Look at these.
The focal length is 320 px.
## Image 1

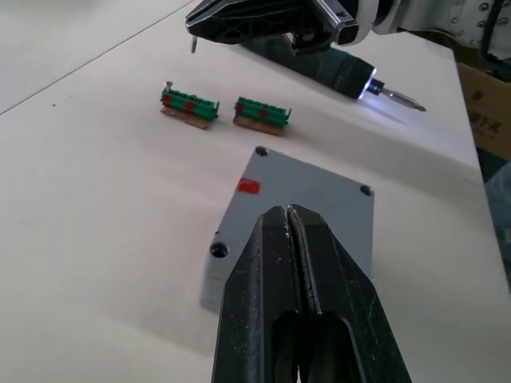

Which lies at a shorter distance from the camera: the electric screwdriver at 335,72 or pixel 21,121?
pixel 21,121

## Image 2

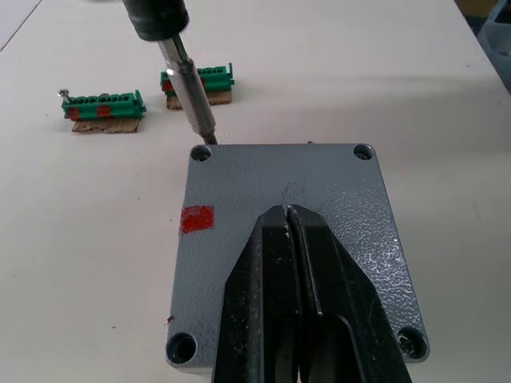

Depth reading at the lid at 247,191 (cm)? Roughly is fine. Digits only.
11

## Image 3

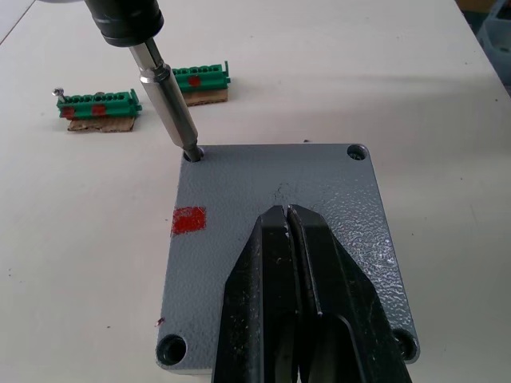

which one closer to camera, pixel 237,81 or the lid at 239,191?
lid at 239,191

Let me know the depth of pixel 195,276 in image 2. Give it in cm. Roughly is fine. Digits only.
9

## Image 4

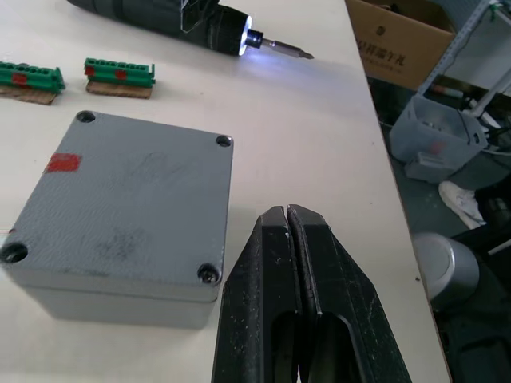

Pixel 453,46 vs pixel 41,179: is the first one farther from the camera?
Yes.

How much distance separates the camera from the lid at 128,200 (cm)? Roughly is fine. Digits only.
12

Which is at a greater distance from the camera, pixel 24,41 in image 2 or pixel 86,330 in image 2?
pixel 24,41 in image 2

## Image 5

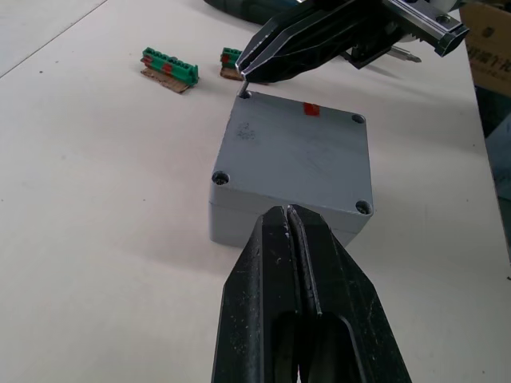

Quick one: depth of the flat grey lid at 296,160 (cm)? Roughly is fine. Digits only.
16

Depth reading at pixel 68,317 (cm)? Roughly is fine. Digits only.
15

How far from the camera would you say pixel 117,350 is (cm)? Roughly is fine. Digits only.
15

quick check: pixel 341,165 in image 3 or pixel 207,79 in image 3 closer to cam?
pixel 341,165 in image 3

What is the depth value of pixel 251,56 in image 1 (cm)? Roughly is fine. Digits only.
36

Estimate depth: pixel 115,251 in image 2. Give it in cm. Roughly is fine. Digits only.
16

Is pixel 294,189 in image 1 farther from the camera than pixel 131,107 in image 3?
No.

